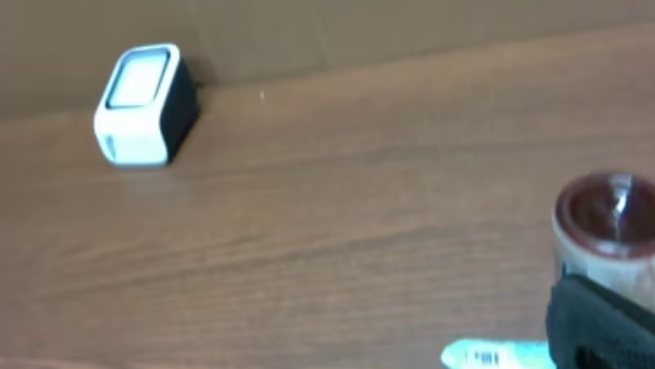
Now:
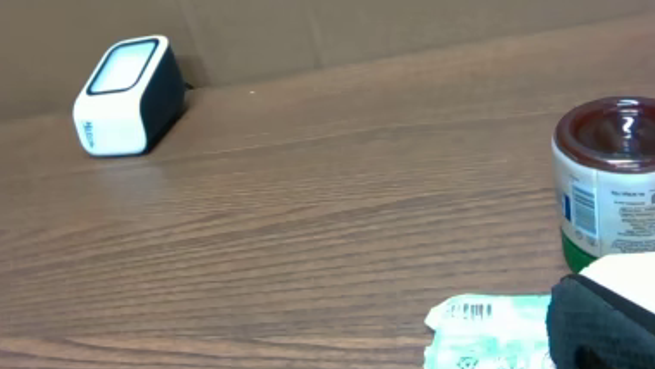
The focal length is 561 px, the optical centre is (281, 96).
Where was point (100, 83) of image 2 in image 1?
[118, 96]
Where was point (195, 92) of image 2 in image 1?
[206, 92]
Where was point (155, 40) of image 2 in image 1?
[167, 50]
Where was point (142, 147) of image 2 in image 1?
[163, 159]
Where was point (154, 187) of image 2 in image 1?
[180, 204]
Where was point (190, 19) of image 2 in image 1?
[197, 24]
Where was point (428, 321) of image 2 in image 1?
[443, 358]
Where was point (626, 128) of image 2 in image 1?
[617, 210]
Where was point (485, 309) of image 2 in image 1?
[493, 357]
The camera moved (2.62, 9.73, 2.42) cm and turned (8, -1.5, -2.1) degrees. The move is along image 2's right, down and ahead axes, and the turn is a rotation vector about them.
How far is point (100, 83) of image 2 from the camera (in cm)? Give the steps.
In image 1: (118, 96)
Lens distortion: small
With the camera's turn undone = (118, 96) rotated by (-8, 1.5, 2.1) degrees = (131, 169)
Shift in y = 169 - 83 = 86 px
Pixels from centre = 169 - 96 = 73 px
Depth = (focal length * move down - pixels from centre * move ahead) / shift = (561 * 9.73 - 73 * 2.42) / 86 = (5458.53 - 176.66) / 86 = 5281.87 / 86 = 61.4 cm
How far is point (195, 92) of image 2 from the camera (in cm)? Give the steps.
In image 1: (206, 92)
Lens distortion: small
With the camera's turn undone = (206, 92) rotated by (-8, 1.5, 2.1) degrees = (219, 168)
Shift in y = 168 - 92 = 76 px
Pixels from centre = 168 - 96 = 72 px
Depth = (focal length * move down - pixels from centre * move ahead) / shift = (561 * 9.73 - 72 * 2.42) / 76 = (5458.53 - 174.24) / 76 = 5284.29 / 76 = 69.5 cm
